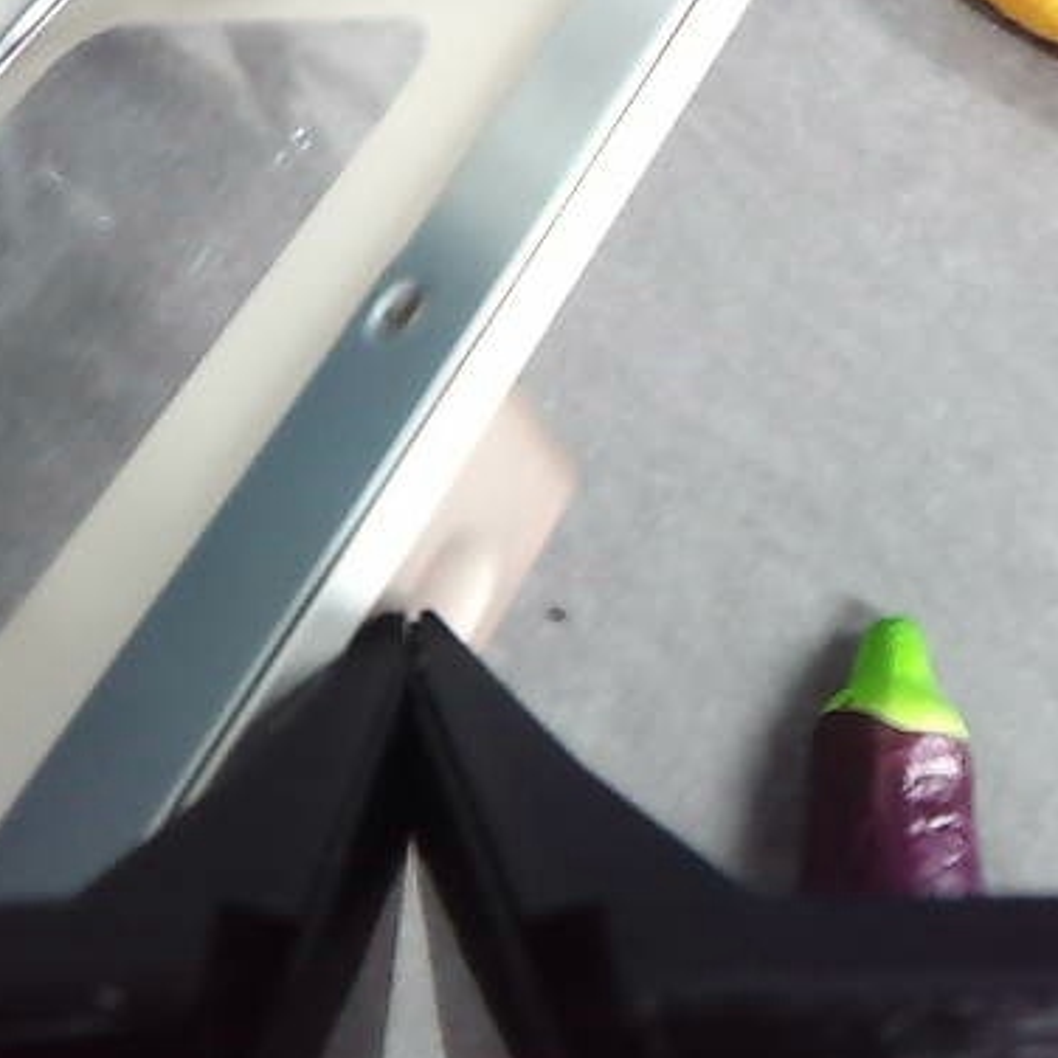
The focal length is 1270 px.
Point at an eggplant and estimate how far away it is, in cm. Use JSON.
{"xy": [887, 817], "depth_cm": 27.7}
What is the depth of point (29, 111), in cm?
27.2
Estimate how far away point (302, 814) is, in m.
0.09
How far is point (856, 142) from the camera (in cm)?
35.0
